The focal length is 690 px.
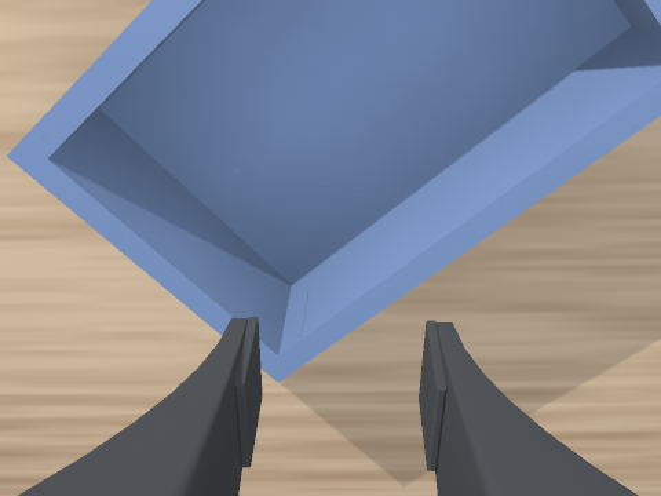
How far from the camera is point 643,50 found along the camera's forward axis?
14.9 cm

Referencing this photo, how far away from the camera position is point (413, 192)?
186 millimetres

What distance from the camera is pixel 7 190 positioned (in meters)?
0.20

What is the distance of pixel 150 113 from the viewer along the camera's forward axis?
0.18 meters

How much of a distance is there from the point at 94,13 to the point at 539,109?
0.365 ft

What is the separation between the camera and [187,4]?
0.13 meters

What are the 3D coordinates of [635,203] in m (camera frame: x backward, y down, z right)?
(-0.188, -0.012, 0.085)

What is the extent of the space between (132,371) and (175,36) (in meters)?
0.11

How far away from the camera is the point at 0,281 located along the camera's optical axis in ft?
0.70

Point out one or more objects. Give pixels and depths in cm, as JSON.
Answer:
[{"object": "tray", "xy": [346, 141], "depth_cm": 18.0}]

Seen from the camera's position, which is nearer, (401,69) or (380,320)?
(401,69)

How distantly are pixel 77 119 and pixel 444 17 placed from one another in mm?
87

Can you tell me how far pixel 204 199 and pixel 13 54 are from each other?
6.0 centimetres

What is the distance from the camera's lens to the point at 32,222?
201mm

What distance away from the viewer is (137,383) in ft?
0.76

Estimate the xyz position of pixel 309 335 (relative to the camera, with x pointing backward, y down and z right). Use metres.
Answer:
(-0.171, 0.022, -0.005)
